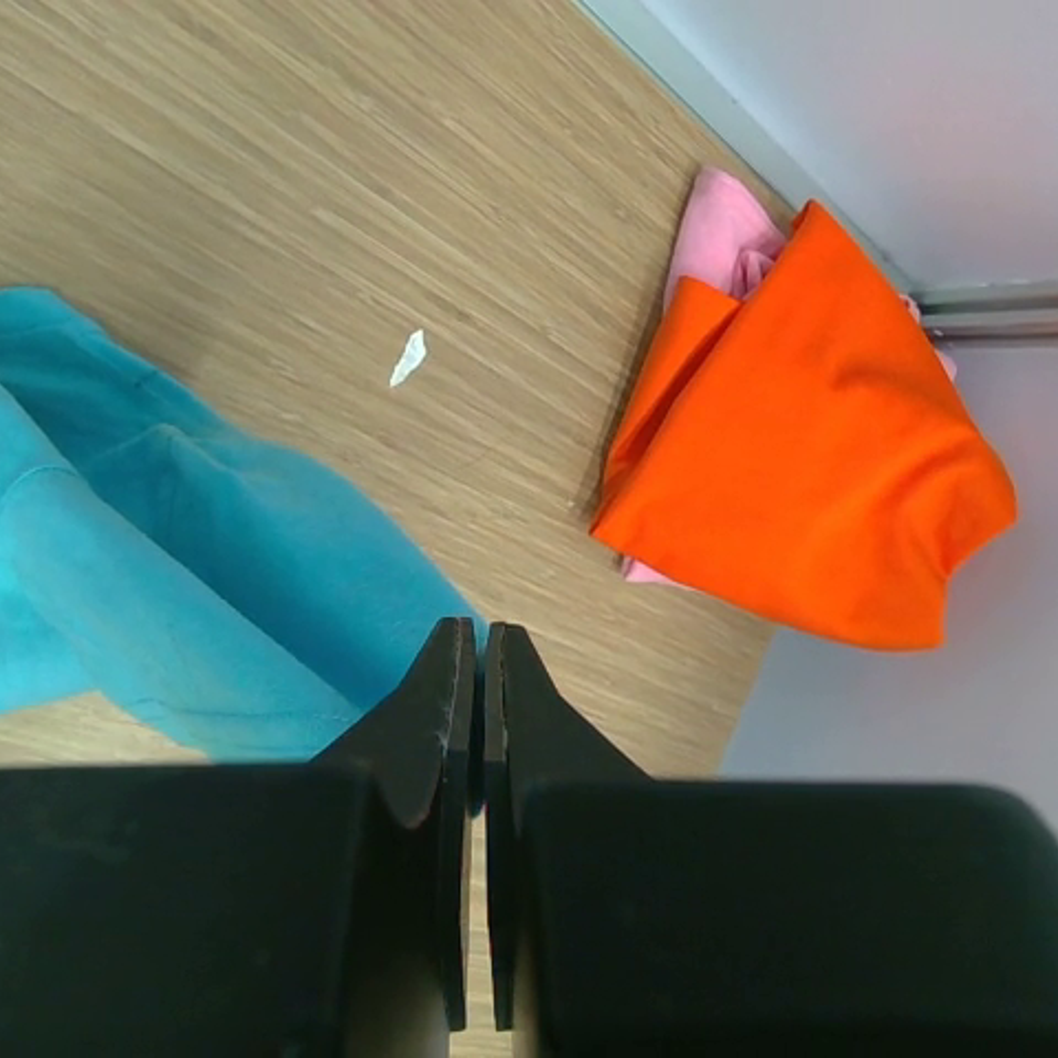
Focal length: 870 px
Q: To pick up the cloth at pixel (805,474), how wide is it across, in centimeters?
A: approximately 21.6 cm
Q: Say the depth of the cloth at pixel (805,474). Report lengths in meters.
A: approximately 0.440 m
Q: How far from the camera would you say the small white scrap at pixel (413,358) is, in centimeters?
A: approximately 39.7 cm
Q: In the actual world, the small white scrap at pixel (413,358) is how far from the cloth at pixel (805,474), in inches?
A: approximately 8.2 in
